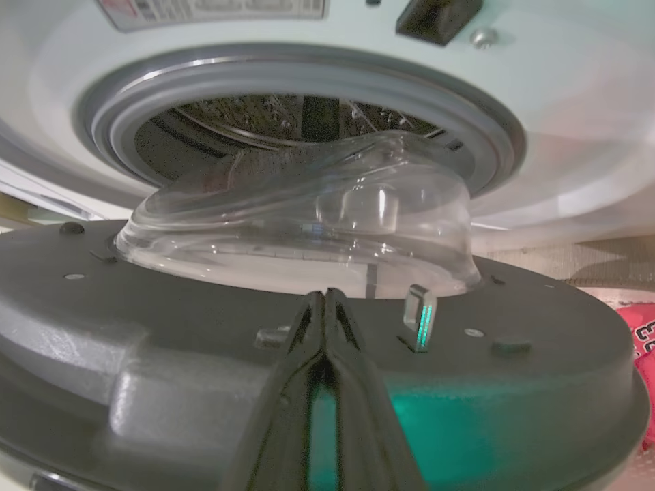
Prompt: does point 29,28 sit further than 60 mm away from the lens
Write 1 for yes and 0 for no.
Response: 1

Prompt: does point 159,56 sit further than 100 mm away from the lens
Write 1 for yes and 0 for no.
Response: 1

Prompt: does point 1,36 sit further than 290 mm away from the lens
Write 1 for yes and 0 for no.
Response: 0

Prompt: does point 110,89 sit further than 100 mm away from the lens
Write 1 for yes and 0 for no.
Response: 1

